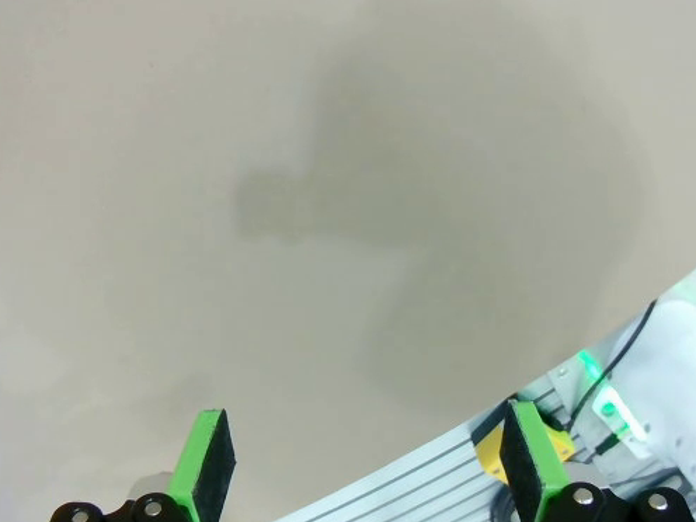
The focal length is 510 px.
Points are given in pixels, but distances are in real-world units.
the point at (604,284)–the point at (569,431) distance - 278 mm
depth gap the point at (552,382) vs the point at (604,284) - 186 mm
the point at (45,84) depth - 233 mm
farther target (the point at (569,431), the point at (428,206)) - The point at (569,431)
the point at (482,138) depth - 265 mm
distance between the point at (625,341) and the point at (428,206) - 324 mm
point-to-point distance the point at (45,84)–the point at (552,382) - 510 mm
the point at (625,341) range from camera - 466 mm
